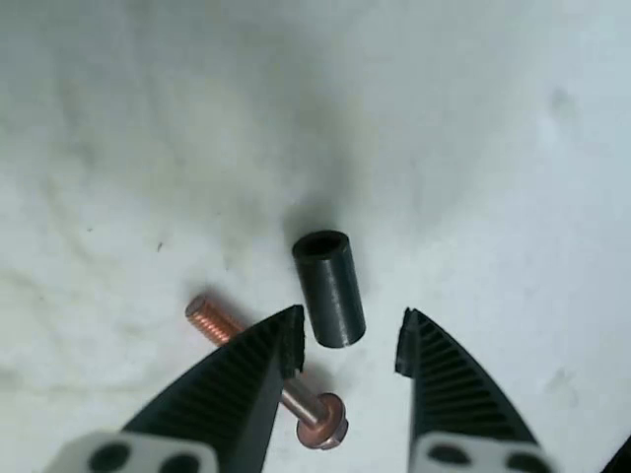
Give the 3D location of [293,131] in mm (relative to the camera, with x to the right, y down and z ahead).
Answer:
(-10, -35, 147)

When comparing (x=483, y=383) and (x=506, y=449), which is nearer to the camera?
(x=506, y=449)

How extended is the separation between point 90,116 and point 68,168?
0.016 m

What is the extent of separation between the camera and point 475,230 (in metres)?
0.212

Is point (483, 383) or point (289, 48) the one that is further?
point (289, 48)

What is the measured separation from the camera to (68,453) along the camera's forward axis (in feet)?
0.237

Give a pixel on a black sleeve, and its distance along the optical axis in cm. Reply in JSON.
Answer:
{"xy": [330, 288], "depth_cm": 16.3}

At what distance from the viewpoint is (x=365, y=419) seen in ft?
0.771

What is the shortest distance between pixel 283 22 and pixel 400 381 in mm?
181

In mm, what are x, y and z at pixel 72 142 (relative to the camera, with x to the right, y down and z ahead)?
(-69, -26, 122)

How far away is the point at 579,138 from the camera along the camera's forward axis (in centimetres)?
21.4

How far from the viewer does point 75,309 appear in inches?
5.70

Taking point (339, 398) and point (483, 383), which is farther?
point (339, 398)

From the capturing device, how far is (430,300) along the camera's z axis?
8.59 inches

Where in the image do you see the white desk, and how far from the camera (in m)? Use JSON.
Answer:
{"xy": [493, 148], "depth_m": 0.193}

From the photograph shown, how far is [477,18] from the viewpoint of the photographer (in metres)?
0.158

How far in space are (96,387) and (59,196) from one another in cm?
7.4

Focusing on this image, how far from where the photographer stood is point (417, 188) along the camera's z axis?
184 millimetres

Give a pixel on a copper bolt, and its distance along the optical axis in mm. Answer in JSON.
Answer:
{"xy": [212, 321], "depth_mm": 158}

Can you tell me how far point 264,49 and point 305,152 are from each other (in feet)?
0.115
